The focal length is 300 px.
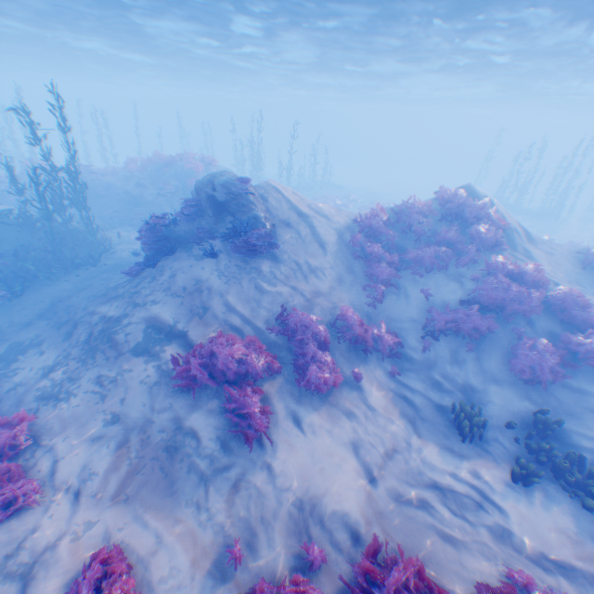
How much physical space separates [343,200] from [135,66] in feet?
102

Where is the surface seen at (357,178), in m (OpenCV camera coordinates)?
(11.32, -22.03, 55.28)

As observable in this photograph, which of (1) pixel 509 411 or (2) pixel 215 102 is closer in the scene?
(1) pixel 509 411

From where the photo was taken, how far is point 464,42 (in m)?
20.7

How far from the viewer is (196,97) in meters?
69.2

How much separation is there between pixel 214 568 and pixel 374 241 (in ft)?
37.4

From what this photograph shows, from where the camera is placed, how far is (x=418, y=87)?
3847cm

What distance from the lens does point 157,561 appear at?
5.11 metres

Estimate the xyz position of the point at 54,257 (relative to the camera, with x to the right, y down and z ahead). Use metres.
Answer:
(-11.42, -1.86, 13.97)

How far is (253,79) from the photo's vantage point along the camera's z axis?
1592 inches

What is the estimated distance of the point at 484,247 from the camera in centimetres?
1246

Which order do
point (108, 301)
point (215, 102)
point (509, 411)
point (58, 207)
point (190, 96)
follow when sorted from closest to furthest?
point (509, 411)
point (108, 301)
point (58, 207)
point (190, 96)
point (215, 102)

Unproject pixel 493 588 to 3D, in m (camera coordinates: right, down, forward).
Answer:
(3.22, 4.78, 4.87)

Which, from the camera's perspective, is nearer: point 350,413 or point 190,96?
point 350,413

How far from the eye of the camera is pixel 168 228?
11672mm

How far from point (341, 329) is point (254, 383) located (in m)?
3.51

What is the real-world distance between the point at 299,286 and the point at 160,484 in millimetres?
6774

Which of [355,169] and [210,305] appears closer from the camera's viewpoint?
[210,305]

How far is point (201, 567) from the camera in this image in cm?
512

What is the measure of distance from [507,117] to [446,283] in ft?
258

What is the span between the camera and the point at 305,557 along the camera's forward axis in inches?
209

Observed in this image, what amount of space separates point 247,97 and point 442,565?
74.8 m

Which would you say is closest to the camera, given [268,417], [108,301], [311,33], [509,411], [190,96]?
[268,417]
